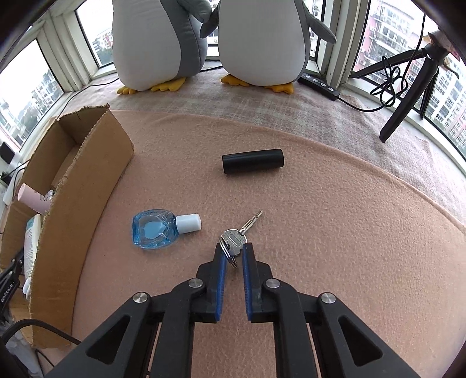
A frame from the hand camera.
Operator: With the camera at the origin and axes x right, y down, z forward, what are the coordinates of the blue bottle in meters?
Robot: (-0.059, 0.020, 0.126)
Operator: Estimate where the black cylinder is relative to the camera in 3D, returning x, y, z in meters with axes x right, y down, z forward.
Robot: (0.027, -0.035, 0.145)
